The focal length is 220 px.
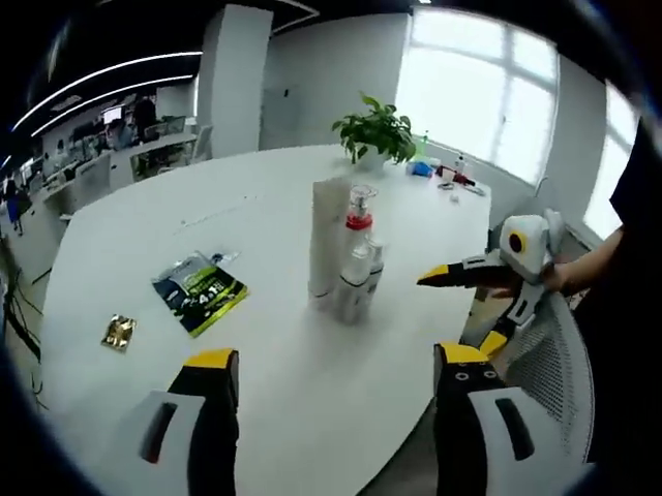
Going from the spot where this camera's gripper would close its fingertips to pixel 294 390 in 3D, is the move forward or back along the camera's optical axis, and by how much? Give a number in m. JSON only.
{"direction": "forward", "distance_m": 0.080}

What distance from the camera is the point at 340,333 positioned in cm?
27.8

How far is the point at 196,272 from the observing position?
0.315 m

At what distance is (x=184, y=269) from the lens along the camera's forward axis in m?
0.317

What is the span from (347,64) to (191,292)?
2.987 m

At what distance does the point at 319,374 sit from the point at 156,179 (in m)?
0.989

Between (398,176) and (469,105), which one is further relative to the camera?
(469,105)

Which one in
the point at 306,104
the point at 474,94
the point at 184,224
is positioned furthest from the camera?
the point at 306,104

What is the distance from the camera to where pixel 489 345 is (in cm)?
15.4

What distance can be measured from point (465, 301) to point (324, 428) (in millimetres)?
328

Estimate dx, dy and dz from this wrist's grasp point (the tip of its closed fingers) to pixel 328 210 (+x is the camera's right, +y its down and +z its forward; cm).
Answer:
(-0.4, -8.7, 9.2)

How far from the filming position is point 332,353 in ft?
0.823

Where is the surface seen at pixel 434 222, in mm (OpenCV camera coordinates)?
(304, -74, 615)

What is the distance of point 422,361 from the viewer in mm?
250

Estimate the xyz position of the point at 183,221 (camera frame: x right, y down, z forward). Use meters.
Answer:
(-0.375, -0.062, 0.442)

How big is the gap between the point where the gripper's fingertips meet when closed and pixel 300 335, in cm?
16.3

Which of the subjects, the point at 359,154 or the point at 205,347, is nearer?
the point at 205,347

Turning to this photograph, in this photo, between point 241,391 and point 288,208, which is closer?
point 241,391

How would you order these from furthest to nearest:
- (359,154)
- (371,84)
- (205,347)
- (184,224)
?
(371,84) > (359,154) > (184,224) > (205,347)

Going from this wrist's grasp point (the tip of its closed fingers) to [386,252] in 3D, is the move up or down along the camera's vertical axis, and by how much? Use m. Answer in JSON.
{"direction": "up", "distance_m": 0.038}

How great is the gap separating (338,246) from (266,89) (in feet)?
12.941

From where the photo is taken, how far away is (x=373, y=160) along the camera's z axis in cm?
94.4

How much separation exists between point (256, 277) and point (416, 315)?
0.872ft

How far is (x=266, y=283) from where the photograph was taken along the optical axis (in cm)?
33.2

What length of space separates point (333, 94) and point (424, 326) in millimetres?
2948

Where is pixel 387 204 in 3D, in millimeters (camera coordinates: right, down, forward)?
(164, -135, 668)

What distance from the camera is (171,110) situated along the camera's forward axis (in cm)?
339.0
